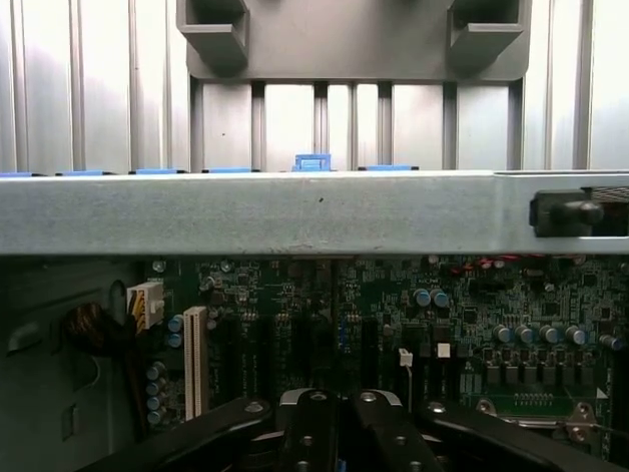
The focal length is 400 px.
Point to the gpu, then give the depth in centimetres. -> not in this picture
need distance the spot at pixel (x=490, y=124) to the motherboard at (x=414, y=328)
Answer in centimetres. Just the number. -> 13.1
